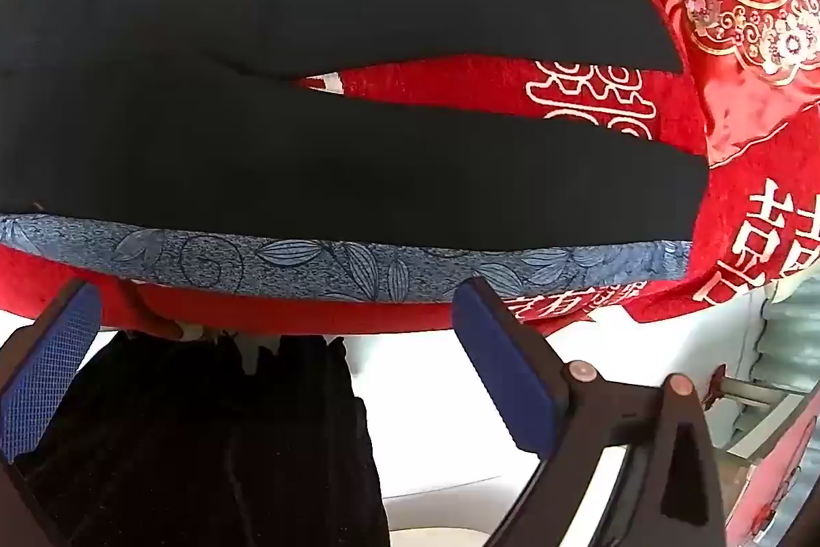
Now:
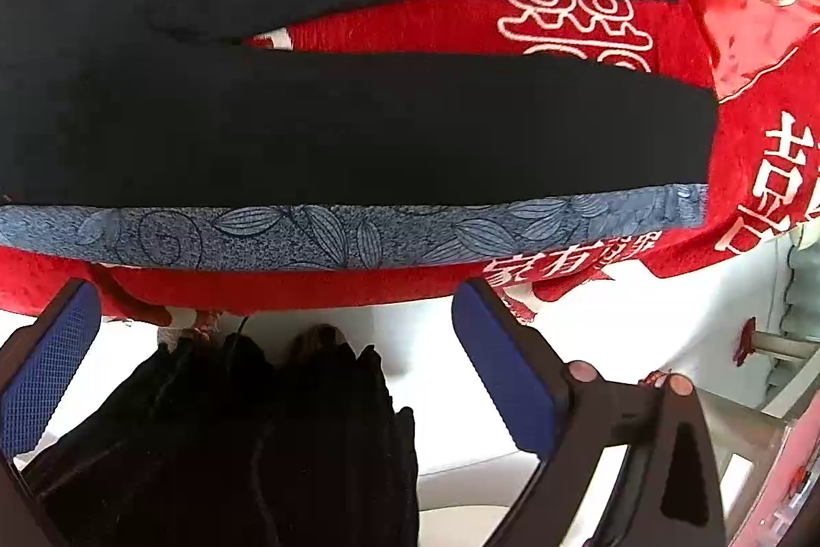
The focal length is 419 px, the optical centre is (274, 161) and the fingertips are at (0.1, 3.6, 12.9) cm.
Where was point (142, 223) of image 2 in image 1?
[186, 246]
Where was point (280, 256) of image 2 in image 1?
[316, 286]
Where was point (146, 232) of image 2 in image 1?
[189, 255]
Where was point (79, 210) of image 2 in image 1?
[119, 227]
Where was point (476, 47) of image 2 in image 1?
[504, 107]
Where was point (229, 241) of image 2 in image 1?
[270, 269]
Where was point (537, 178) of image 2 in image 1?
[547, 230]
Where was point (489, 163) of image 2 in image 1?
[507, 214]
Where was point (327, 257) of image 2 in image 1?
[359, 290]
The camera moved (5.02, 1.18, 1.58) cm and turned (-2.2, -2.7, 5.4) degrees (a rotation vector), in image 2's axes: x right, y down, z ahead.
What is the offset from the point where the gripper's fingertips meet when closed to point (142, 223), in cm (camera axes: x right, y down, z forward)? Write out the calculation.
Match in image 1: (186, 246)
Lens distortion: small
With the camera's turn undone = (186, 246) rotated by (2.2, 2.7, -5.4) degrees = (214, 236)
Parallax in x = 214 - 142 = 72 px
Pixels from centre = 214 - 274 = -60 px
Depth = (focal length · move right - pixels from centre · move ahead) / parallax = (419 · 5.02 - (-60) · 1.58) / 72 = (2103.38 - (-94.8)) / 72 = 2198.18 / 72 = 30.5 cm
Right of the camera ≈ -10.0 cm
Down from the camera ≈ 4.7 cm
From the fingertips = (right, down, depth) - fingertips = (-10.0, 4.7, 30.5) - (0.1, 3.6, 12.9) = (-10.1, 1.1, 17.6) cm
Would the fingertips close on that exact spot? no
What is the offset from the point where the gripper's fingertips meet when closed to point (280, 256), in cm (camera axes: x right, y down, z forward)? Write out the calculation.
Match in image 1: (316, 286)
Lens distortion: small
With the camera's turn undone = (316, 286) rotated by (2.2, 2.7, -5.4) degrees = (346, 264)
Parallax in x = 346 - 280 = 66 px
Pixels from centre = 346 - 274 = 72 px
Depth = (focal length · move right - pixels from centre · move ahead) / parallax = (419 · 5.02 - 72 · 1.58) / 66 = (2103.38 - 113.76) / 66 = 1989.62 / 66 = 30.1 cm
Right of the camera ≈ 0.4 cm
Down from the camera ≈ 7.0 cm
From the fingertips = (right, down, depth) - fingertips = (0.4, 7.0, 30.1) - (0.1, 3.6, 12.9) = (0.3, 3.4, 17.2) cm
Would the fingertips close on that exact spot? no
